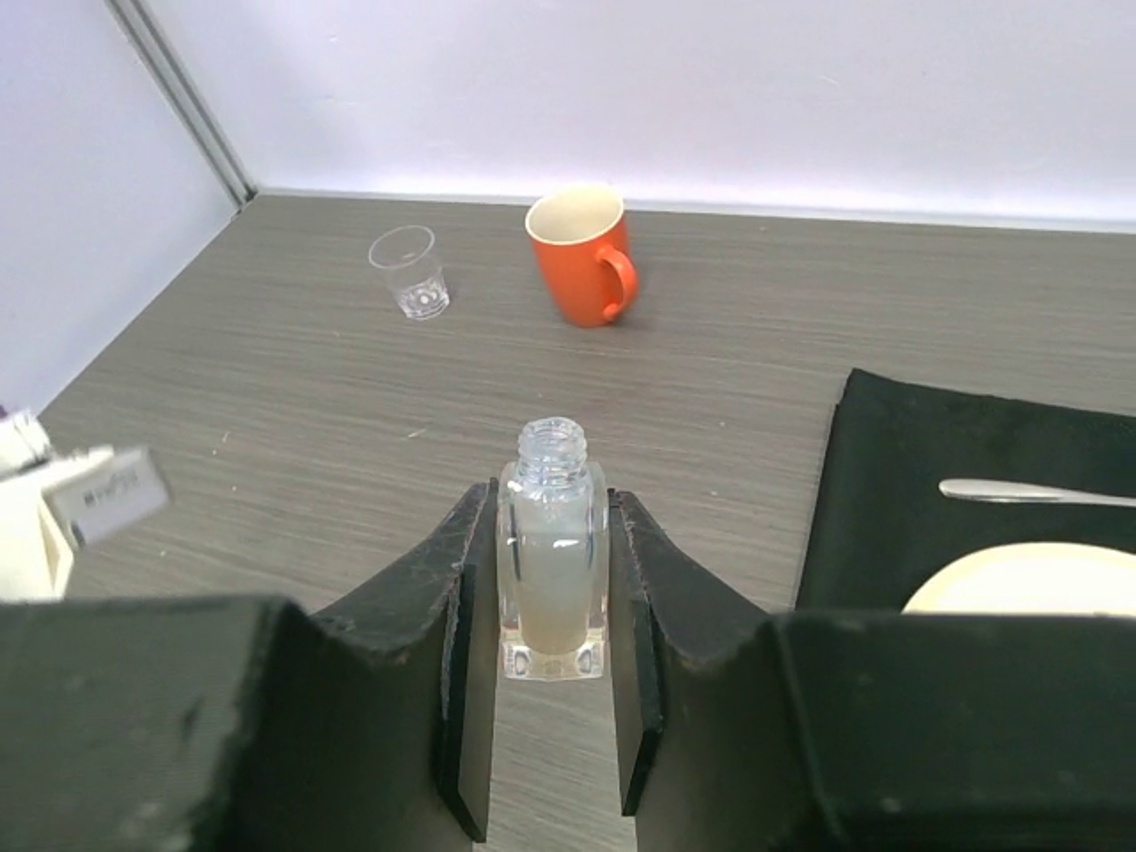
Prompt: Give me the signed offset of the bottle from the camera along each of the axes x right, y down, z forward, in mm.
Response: (-3, 12, 125)

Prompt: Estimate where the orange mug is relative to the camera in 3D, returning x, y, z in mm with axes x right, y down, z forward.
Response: (25, -117, 579)

